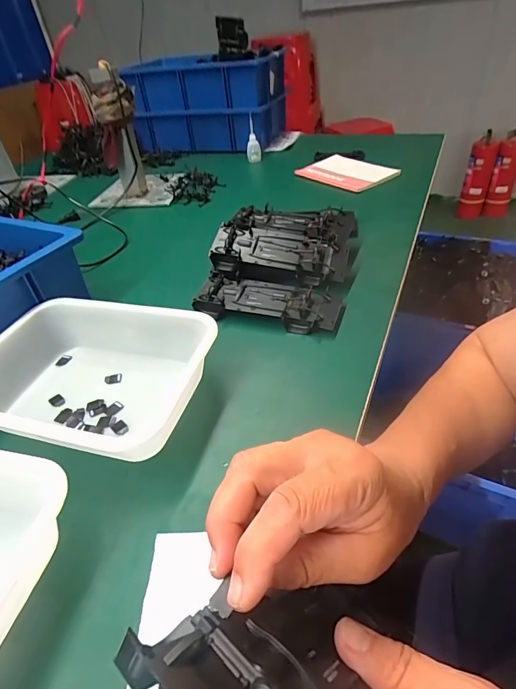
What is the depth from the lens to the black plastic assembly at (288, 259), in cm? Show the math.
Edge pixels: (210, 248), (347, 266)
Real size across the view ≈ 20.2 cm
Apparent size = sqrt((347 - 210)^2 + (266 - 248)^2) = 138 px
Focal length ≈ 400 px
Distance = focal length * real size / apparent size = 400 * 20.2 / 138 = 58.6 cm
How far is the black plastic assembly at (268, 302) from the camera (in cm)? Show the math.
Edge pixels: (198, 293), (341, 319)
Real size across the view ≈ 19.4 cm
Apparent size = sqrt((341 - 198)^2 + (319 - 293)^2) = 145 px
Distance = focal length * real size / apparent size = 400 * 19.4 / 145 = 53.5 cm
